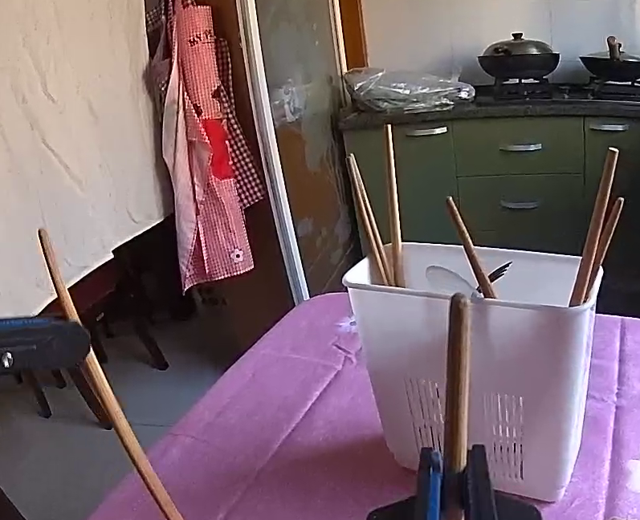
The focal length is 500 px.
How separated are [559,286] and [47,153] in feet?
3.53

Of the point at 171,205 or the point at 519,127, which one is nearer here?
the point at 171,205

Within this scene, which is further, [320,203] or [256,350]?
[320,203]

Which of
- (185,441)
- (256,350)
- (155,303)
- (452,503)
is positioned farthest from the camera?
(155,303)

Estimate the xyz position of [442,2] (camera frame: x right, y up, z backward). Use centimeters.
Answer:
(47.2, 118.7, -198.4)

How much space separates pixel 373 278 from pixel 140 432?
5.333ft

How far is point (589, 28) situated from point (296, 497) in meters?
2.24

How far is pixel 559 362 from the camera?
0.23 metres

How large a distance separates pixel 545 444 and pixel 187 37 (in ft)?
4.31

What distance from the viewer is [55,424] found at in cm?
183.7

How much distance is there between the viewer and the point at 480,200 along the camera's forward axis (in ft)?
5.82

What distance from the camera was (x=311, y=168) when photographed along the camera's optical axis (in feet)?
5.33

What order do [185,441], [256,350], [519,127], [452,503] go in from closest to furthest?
1. [452,503]
2. [185,441]
3. [256,350]
4. [519,127]

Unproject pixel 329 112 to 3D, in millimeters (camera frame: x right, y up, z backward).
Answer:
(16, 550, -1800)

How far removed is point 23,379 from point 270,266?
1.80 metres

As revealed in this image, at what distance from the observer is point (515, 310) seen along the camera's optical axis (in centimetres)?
22.8

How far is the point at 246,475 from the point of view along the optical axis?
1.239ft

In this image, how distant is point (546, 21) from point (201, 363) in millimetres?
2084

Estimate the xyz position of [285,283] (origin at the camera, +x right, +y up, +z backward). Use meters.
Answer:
(-0.102, -0.068, -1.462)

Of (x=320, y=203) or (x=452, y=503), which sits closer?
(x=452, y=503)

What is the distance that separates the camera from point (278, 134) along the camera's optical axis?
54.78 inches

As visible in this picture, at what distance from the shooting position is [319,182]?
1.68 metres

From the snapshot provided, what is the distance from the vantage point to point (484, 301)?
0.24 m
